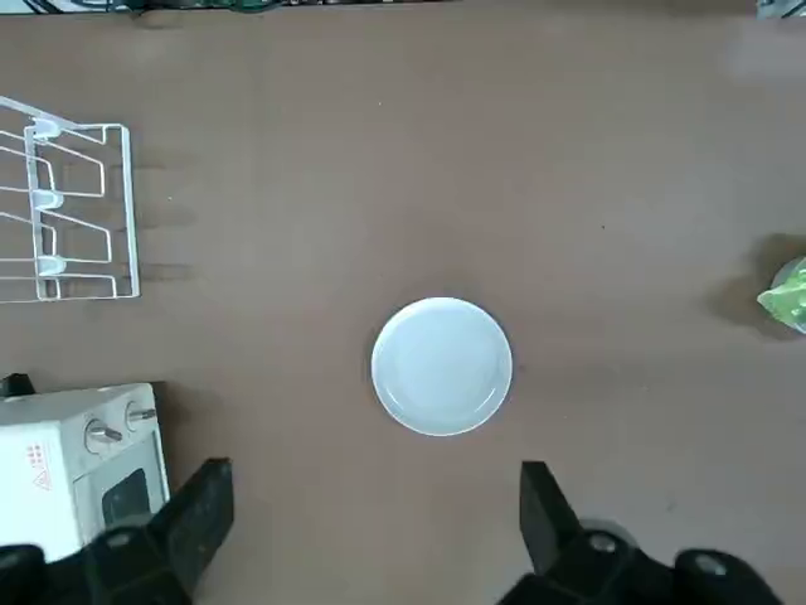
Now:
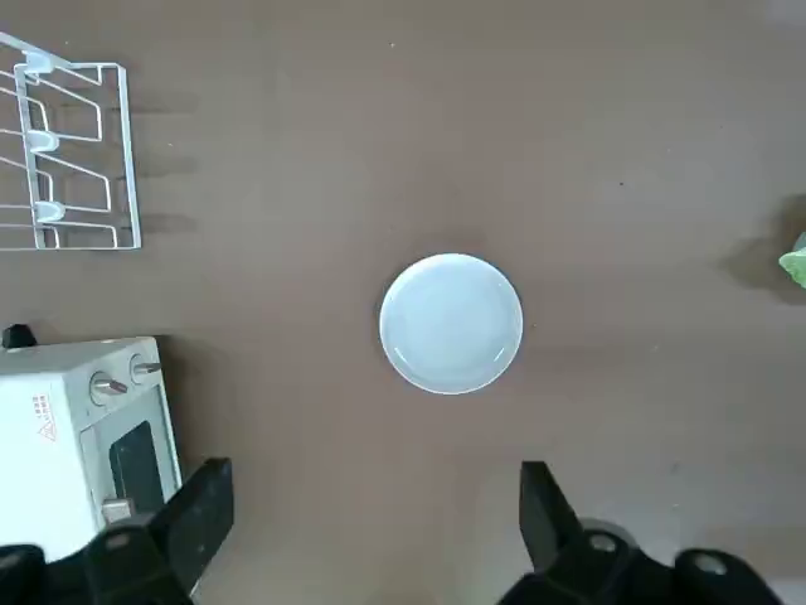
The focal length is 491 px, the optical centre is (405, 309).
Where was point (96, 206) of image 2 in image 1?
[97, 257]
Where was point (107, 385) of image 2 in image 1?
[102, 433]
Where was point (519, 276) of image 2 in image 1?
[507, 318]
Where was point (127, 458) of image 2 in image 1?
[121, 506]
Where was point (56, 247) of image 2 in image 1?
[56, 298]
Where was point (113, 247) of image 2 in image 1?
[113, 296]
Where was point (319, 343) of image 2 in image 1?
[313, 387]
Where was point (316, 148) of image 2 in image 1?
[309, 199]
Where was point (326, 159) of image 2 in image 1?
[319, 209]
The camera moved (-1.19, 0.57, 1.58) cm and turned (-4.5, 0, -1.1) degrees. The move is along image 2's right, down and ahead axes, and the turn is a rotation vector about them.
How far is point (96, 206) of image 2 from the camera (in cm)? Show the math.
Same point in image 1: (97, 257)
Lens distortion: small
Corrected for the turn = (97, 257) rotated by (4.5, 0, 1.1) degrees = (95, 212)
Disparity in y = 212 - 206 = 6 px, too small to triangulate
Estimated depth ≈ 64.1 cm
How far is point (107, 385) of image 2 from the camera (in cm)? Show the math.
Same point in image 1: (102, 433)
Lens distortion: small
Corrected for the turn = (102, 433) rotated by (4.5, 0, 1.1) degrees = (105, 387)
Disparity in x = 105 - 107 = -2 px, too small to triangulate
Estimated depth ≈ 52.1 cm
